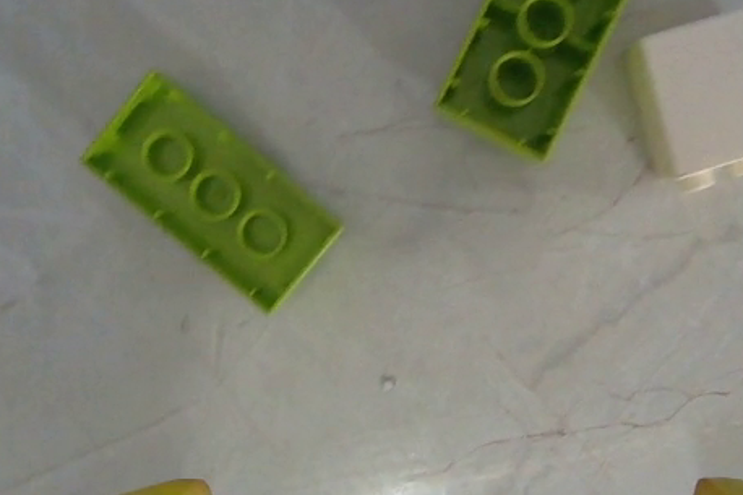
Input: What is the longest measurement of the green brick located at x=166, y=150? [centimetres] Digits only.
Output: 6.4
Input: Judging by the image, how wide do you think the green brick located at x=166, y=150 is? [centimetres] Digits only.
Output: 3.1
